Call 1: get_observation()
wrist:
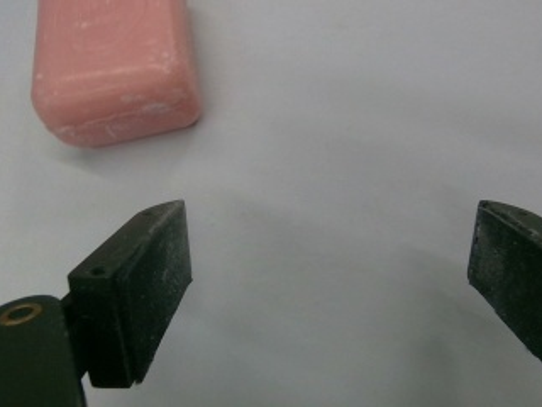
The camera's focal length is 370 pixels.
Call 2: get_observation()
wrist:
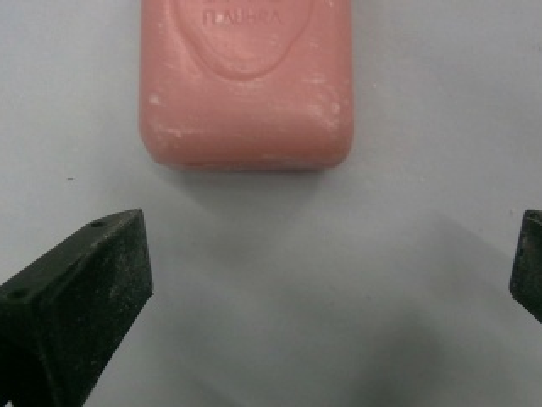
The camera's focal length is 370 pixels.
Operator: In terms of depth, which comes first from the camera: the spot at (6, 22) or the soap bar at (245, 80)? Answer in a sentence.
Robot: Of the spot at (6, 22) and the soap bar at (245, 80), the one in front from the camera's view is the soap bar at (245, 80).
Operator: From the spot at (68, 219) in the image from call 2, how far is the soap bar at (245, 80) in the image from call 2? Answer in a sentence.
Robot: Between the spot at (68, 219) in the image from call 2 and the soap bar at (245, 80) in the image from call 2, the distance is 0.07 m.
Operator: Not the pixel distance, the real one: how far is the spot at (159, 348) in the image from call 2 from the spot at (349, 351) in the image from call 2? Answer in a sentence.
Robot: The distance from the spot at (159, 348) in the image from call 2 to the spot at (349, 351) in the image from call 2 is 0.06 m.
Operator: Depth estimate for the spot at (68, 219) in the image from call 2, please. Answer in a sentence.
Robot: The z-distance from the camera to the spot at (68, 219) in the image from call 2 is 0.11 m.
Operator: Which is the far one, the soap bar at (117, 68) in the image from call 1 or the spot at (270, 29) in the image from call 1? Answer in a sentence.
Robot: Out of the soap bar at (117, 68) in the image from call 1 and the spot at (270, 29) in the image from call 1, the one further from the camera is the spot at (270, 29) in the image from call 1.
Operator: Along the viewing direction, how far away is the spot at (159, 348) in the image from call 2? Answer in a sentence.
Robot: The spot at (159, 348) in the image from call 2 is at a depth of 0.11 m.
